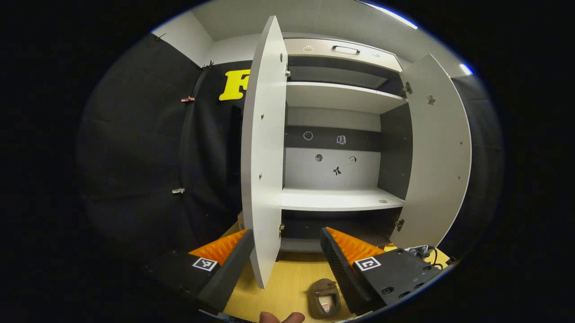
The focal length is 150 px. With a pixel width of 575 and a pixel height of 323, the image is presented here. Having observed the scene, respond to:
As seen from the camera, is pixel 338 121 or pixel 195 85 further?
pixel 195 85

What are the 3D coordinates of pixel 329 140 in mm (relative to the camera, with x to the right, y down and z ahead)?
(207, -128, 676)

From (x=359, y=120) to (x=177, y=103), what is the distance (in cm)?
114.0

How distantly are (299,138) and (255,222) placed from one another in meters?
0.558

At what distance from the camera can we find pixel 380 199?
1.478 ft

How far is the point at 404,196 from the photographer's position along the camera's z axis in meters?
0.408

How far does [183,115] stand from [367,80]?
3.809 ft

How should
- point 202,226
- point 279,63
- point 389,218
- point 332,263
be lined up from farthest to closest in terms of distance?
point 202,226
point 389,218
point 279,63
point 332,263

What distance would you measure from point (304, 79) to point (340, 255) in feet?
2.626

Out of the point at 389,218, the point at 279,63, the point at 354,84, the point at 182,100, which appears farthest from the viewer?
the point at 182,100

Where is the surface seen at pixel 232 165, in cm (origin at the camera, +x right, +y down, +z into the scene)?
(-36.4, 1.7, 91.3)

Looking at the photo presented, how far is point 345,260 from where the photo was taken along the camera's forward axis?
7.6 centimetres

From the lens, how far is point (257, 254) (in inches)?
7.45

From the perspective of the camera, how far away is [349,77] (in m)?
0.548

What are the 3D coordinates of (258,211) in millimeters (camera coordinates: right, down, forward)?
(-44, 86, 207)

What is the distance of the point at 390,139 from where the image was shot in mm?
547

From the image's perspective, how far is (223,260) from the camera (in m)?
0.082

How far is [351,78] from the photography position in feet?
1.816

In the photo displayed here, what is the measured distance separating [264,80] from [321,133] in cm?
52.4

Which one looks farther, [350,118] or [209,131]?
[209,131]

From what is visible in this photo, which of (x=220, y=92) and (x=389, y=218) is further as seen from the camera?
(x=220, y=92)

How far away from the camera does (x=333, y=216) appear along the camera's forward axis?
2.194 ft

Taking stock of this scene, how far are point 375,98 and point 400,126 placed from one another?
171 mm
